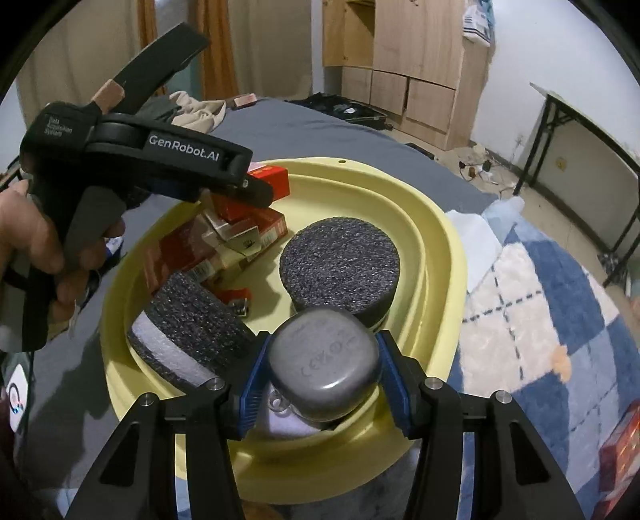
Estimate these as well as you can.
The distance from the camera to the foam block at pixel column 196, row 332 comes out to 3.9in.
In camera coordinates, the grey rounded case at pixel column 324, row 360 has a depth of 3.6in.
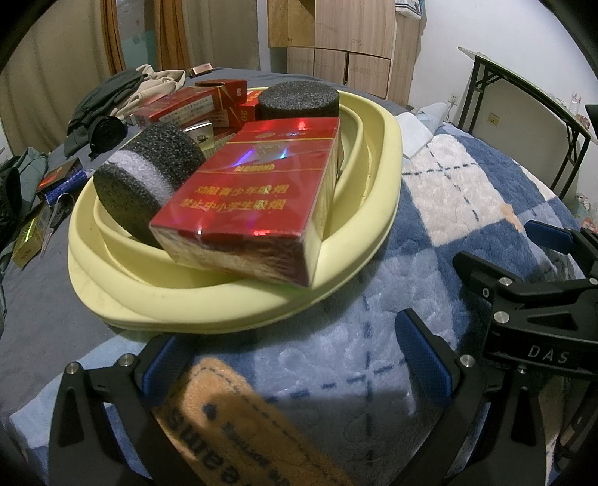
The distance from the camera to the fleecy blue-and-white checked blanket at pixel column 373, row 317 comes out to 3.8in.
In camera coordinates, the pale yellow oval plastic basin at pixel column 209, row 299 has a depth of 2.7in.
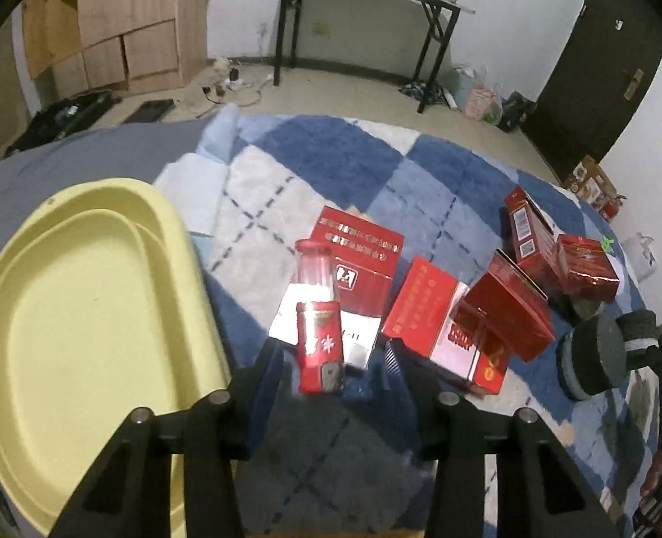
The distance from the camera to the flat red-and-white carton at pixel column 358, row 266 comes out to 6.0in.
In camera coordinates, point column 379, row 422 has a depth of 5.4in.
